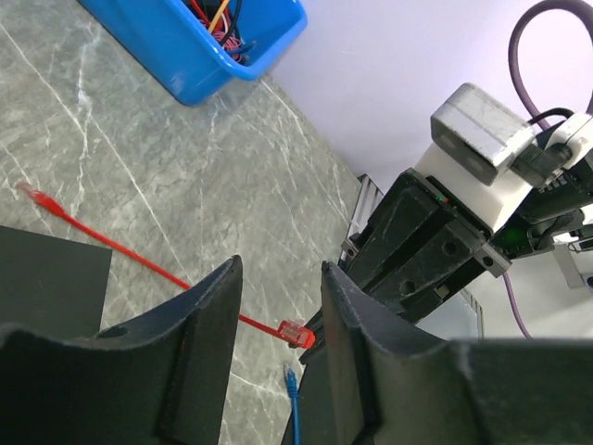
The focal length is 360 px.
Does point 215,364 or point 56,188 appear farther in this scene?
point 56,188

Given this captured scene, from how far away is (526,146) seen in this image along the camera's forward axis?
162 millimetres

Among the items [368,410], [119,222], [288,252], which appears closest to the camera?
[368,410]

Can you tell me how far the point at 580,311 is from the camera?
86.7 centimetres

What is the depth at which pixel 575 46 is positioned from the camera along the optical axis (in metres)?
0.550

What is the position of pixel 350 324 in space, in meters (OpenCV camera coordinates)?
(0.013, 0.023, 0.083)

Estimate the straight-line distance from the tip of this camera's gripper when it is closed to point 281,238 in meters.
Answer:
0.415

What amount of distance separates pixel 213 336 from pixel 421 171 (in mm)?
165

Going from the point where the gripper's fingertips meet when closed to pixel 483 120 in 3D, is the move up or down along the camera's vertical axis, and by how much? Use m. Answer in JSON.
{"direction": "up", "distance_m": 0.065}

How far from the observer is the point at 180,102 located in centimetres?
51.7

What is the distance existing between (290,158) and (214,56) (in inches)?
10.47

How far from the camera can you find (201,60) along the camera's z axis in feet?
1.460

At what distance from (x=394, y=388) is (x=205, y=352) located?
56 mm

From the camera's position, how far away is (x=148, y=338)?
0.070 meters

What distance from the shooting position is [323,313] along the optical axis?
13.6cm

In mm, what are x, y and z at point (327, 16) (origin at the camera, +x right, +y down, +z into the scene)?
(58, -375, 647)

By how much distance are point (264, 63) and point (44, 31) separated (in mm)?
255

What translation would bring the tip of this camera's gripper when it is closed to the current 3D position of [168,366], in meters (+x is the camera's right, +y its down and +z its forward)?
(-0.017, 0.008, -0.083)

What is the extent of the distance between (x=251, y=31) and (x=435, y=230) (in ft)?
1.958

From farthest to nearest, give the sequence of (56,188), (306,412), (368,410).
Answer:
1. (306,412)
2. (56,188)
3. (368,410)

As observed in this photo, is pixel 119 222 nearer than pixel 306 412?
Yes

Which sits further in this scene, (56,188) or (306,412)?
(306,412)

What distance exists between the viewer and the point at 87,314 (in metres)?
0.315

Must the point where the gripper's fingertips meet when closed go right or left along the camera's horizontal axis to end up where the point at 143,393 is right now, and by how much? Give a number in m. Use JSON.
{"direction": "left", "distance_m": 0.018}

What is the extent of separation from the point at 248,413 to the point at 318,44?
0.626 metres

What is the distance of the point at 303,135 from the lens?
2.358 feet

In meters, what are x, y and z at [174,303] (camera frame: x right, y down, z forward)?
(-0.032, 0.021, 0.096)
